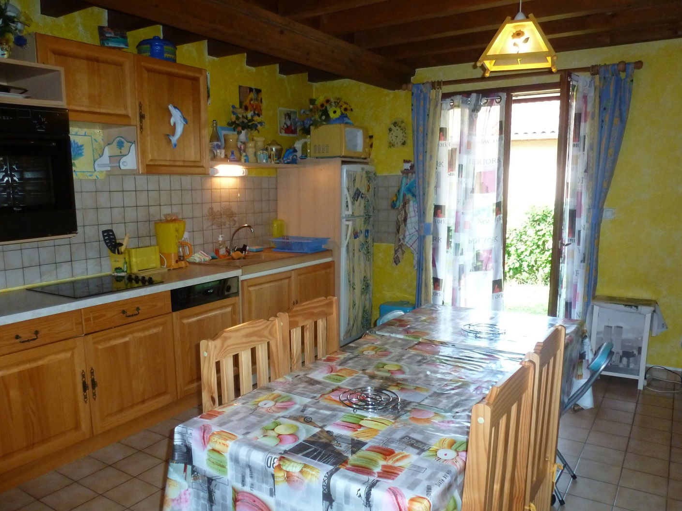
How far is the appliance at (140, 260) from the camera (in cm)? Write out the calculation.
Endpoints: (127, 261), (160, 255)
Real size ≈ 23.5 cm
Size in the image = √((160 − 127)² + (261 − 255)²) = 34 px
Focal length ≈ 540 px
Distance = focal length × real size ÷ size in the image = 540 × 23.5 ÷ 34 = 373.2 cm
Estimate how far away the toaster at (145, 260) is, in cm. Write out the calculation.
Endpoints: (126, 261), (160, 255)
Real size ≈ 23.6 cm
Size in the image = √((160 − 126)² + (261 − 255)²) = 35 px
Distance = focal length × real size ÷ size in the image = 540 × 23.6 ÷ 35 = 364.1 cm
